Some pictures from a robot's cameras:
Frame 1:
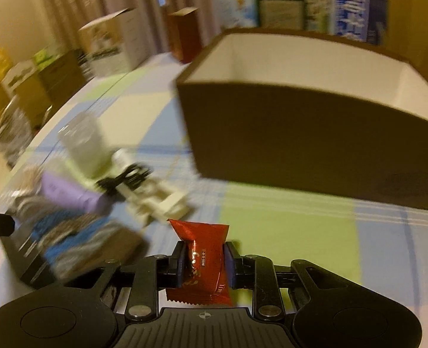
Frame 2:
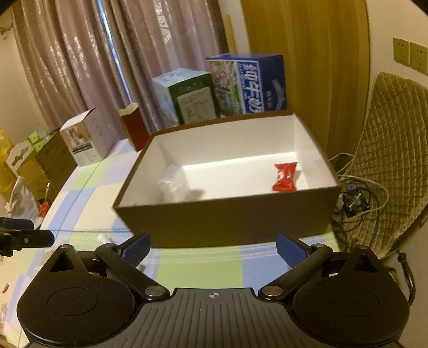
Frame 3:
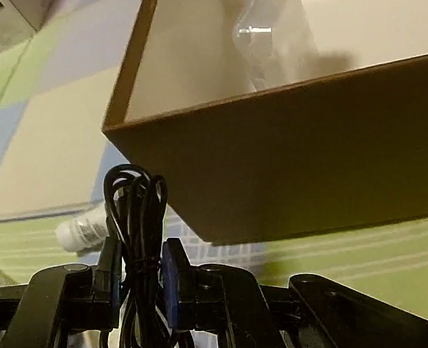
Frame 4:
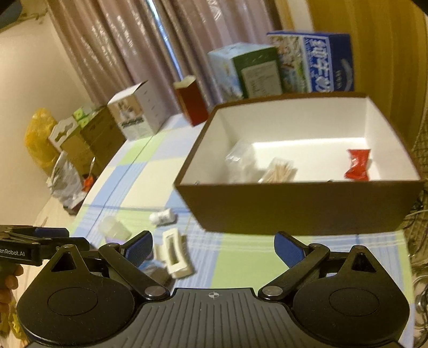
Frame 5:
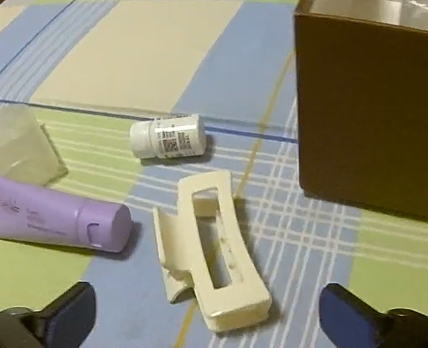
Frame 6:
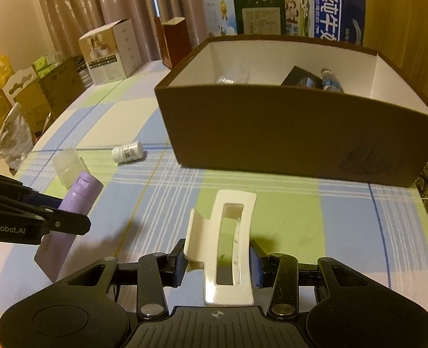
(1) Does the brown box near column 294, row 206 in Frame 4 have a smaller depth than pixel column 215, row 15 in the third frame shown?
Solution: Yep
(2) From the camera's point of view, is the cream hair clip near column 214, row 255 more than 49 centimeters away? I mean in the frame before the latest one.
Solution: Nope
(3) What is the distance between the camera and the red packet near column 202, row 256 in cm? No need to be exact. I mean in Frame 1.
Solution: 12 centimeters
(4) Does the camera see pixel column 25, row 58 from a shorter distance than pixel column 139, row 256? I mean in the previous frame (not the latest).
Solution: Nope
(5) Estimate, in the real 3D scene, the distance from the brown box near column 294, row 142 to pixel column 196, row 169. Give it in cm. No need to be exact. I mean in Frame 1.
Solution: 11 centimeters
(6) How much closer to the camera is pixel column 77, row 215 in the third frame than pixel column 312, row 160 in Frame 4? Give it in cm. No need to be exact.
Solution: 6 centimeters
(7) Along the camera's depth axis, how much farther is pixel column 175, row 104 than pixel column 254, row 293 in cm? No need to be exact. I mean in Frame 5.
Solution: 13 centimeters
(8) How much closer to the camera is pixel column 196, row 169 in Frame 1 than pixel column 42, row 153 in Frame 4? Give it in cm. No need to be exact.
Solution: 90 centimeters
